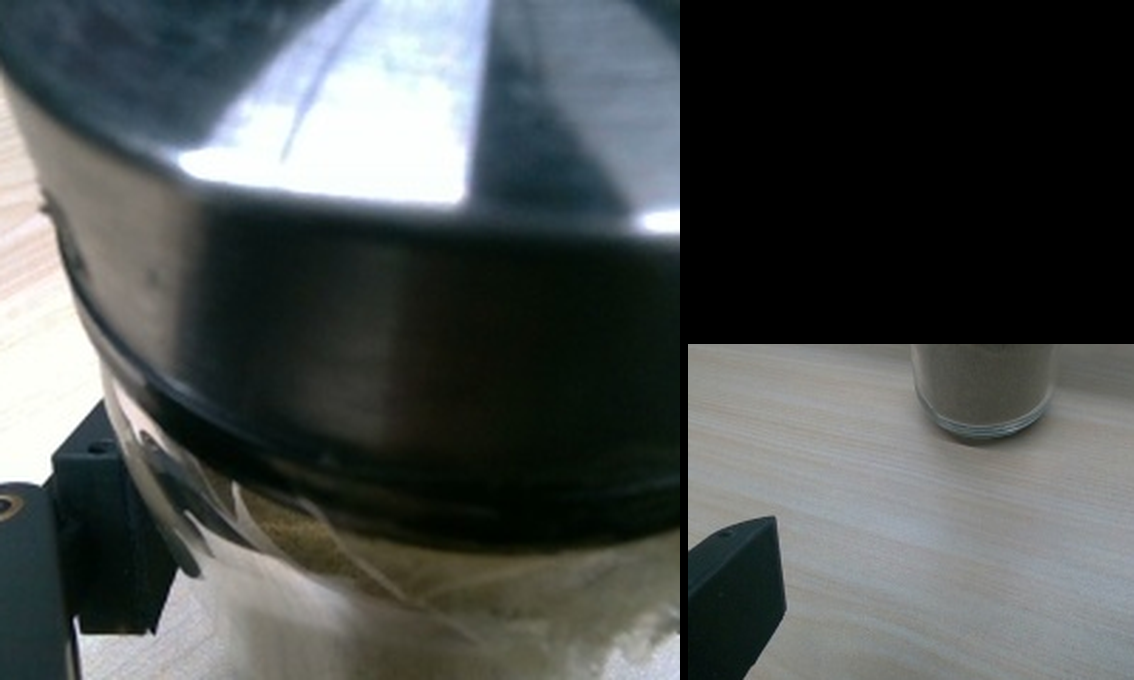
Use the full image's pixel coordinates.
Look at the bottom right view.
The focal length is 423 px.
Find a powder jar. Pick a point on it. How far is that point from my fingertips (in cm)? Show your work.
Where the fingertips would meet: pixel (978, 525), depth ≈ 11.2 cm
Powder jar: pixel (985, 356), depth ≈ 14.1 cm
Forward = object depth - fingertip depth = 14.1 - 11.2 = 2.9 cm
Right of the fingertips ≈ 0.5 cm
Down from the fingertips ≈ -5.5 cm
Total distance = √(forward² + right² + down²) = √(2.9² + 0.5² + (-5.5)²) = 6.2 cm
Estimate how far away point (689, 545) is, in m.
0.148
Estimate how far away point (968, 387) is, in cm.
15.0
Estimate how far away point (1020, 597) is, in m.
0.126
